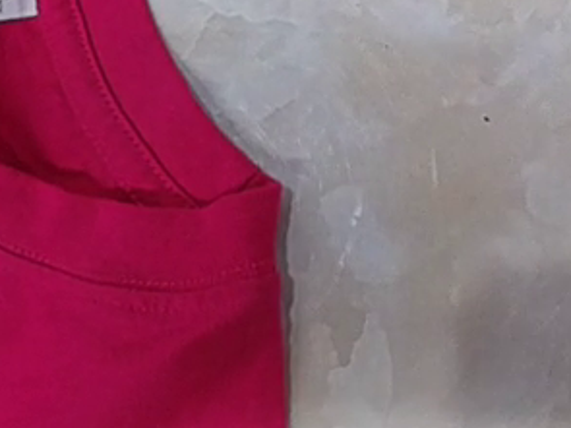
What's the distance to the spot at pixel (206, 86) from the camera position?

around 16.2 centimeters

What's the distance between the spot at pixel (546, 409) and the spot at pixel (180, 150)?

around 10.9 centimeters

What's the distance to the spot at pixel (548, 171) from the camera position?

around 15.2 centimeters

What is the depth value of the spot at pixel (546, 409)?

around 14.7 centimeters

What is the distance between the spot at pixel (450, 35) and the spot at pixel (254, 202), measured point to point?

around 6.4 centimeters

